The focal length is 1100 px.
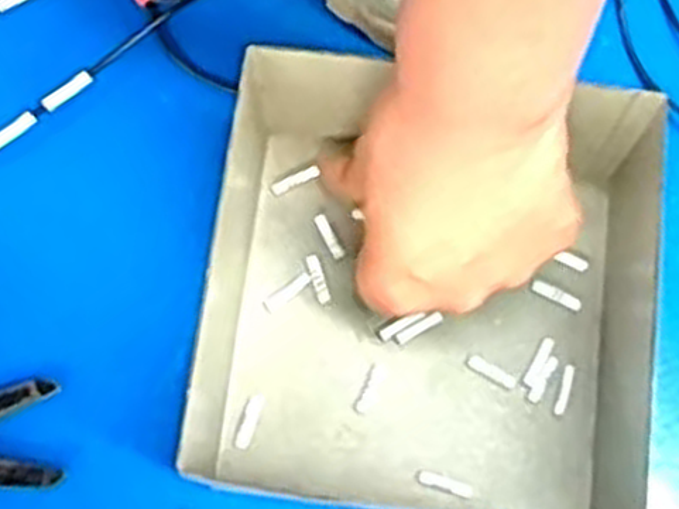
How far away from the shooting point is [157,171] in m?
0.48

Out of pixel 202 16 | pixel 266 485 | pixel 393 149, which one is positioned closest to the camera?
pixel 393 149

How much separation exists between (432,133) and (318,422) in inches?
6.19

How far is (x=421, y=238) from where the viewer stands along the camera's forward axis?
375 millimetres

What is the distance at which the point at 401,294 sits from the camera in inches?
15.43

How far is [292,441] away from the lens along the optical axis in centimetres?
44.8

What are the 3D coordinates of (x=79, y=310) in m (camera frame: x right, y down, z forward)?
(-0.108, 0.023, 0.462)

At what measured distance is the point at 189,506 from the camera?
442mm

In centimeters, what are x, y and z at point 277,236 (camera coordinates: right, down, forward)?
(-2.6, -0.8, 46.8)

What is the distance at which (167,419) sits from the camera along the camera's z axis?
45.1 centimetres

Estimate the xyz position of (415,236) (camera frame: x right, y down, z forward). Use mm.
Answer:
(26, -6, 375)

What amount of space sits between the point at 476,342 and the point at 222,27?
180mm

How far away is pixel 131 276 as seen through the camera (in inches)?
18.37

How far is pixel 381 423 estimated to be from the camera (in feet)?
1.47

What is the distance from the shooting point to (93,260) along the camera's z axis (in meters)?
0.47

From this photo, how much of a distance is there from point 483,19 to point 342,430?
20.9 cm

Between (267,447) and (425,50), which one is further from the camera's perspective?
(267,447)

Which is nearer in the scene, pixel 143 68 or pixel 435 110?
pixel 435 110

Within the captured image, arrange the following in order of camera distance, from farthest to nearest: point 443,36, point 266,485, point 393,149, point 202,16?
point 202,16
point 266,485
point 393,149
point 443,36

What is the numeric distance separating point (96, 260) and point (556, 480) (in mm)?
210

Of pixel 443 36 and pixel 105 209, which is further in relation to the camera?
pixel 105 209

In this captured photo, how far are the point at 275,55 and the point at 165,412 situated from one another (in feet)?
0.50
